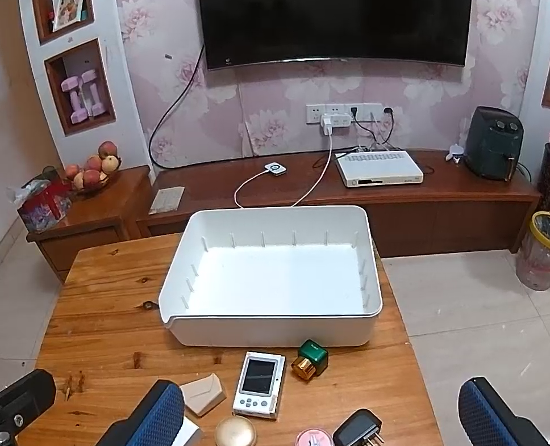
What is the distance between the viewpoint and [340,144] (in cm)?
152.8

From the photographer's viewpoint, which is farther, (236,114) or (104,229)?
(236,114)

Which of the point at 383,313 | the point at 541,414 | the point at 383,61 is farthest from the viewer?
the point at 383,61

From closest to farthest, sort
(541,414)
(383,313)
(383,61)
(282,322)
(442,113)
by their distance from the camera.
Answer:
(282,322) → (383,313) → (541,414) → (383,61) → (442,113)

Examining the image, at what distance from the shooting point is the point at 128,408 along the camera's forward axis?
0.414 metres

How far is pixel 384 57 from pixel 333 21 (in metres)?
0.251

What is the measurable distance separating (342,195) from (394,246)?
0.359 m

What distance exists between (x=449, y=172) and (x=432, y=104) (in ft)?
1.060

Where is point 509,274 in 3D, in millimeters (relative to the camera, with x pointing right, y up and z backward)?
(1054, -197, -1317)

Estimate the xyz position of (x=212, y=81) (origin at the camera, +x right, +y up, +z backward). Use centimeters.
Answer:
(-26.6, 58.9, -135.6)

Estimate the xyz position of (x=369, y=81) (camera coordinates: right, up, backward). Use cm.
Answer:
(36.8, 60.6, -135.1)

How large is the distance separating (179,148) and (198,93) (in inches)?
10.91

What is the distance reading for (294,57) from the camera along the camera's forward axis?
4.088ft

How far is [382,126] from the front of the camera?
1472mm

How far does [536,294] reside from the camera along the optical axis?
3.941 ft

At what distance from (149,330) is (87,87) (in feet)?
4.069

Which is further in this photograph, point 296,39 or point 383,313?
point 296,39

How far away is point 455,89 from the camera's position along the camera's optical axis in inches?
52.81

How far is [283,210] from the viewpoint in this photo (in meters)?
0.602

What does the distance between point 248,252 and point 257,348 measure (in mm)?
205

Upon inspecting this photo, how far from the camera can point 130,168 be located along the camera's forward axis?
1.430 m

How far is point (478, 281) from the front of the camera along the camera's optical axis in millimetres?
1312

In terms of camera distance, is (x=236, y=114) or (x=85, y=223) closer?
(x=85, y=223)
